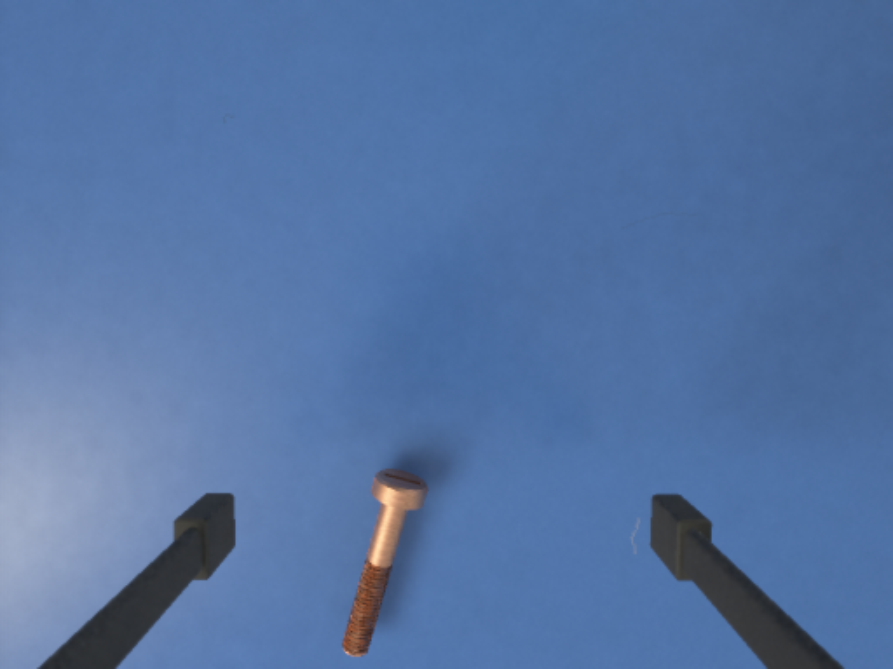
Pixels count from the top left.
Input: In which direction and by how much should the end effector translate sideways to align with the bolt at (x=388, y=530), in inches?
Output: 0.6 in left
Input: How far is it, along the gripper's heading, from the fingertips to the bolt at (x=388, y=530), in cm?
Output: roughly 2.8 cm
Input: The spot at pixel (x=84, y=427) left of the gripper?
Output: yep
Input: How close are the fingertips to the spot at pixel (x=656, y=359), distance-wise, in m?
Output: roughly 0.080 m
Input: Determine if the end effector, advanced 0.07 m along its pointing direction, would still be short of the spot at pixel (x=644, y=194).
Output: nope
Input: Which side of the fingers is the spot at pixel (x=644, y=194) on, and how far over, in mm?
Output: 56 mm right
